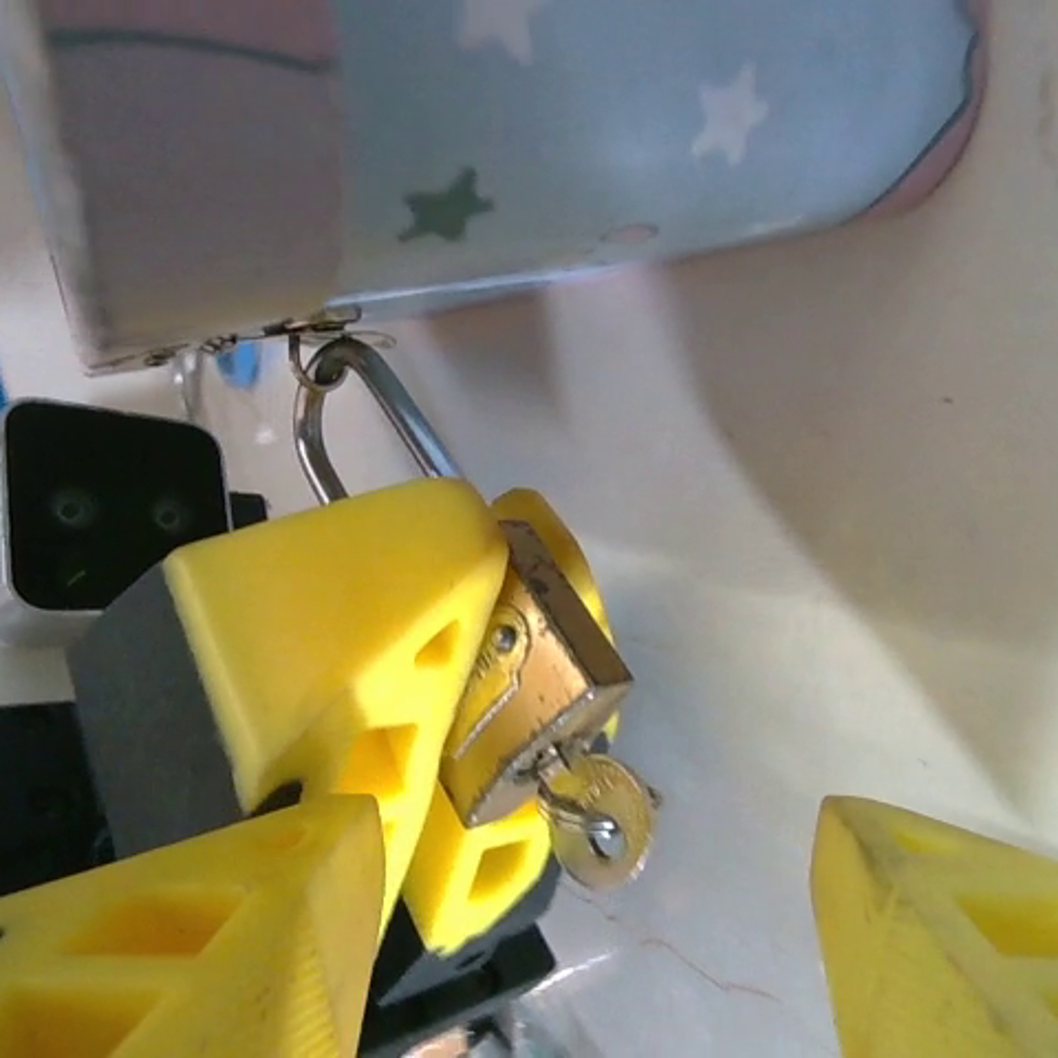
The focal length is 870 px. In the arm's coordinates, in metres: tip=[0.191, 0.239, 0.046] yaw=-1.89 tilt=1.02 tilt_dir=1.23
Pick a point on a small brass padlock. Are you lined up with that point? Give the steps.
Small brass padlock: at (530, 673)
Going straight down, the gripper lands at: (852, 724)
Offset right in the picture ≈ -0.015 m
Offset up in the picture ≈ 0.013 m
Picture right, in the arm's axes = (cos(yaw), sin(yaw)) = (cos(-1.89), sin(-1.89)) = (-0.314, -0.949)
Picture up, in the arm's axes = (-sin(yaw), cos(yaw)) = (0.949, -0.314)
Move = offset right * picture right + offset up * picture up = -0.015 * (-0.314, -0.949) + 0.013 * (0.949, -0.314) = (0.017, 0.010) m
Goal = tip + move = (0.191, 0.239) + (0.017, 0.010) = (0.208, 0.249) m
Length of the move = sqrt(0.017^2 + 0.010^2) = 0.01972 m
Lined up (within 0.02 m)? 0.01972 < 0.02, so yes
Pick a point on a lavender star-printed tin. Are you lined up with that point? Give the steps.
Lavender star-printed tin: at (549, 131)
Going straight down, the gripper lands at: (852, 724)
Offset right in the picture ≈ 0.002 m
Offset up in the picture ≈ 0.070 m
Picture right, in the arm's axes = (cos(yaw), sin(yaw)) = (cos(-1.89), sin(-1.89)) = (-0.314, -0.949)
Picture up, in the arm's axes = (-sin(yaw), cos(yaw)) = (0.949, -0.314)
Move = offset right * picture right + offset up * picture up = 0.002 * (-0.314, -0.949) + 0.070 * (0.949, -0.314) = (0.066, -0.024) m
Goal = tip + move = (0.191, 0.239) + (0.066, -0.024) = (0.257, 0.215) m
Length of the move = sqrt(0.066^2 + (-0.024)^2) = 0.070 m
Lined up (within 0.02 m)? 0.070 >= 0.02, so no
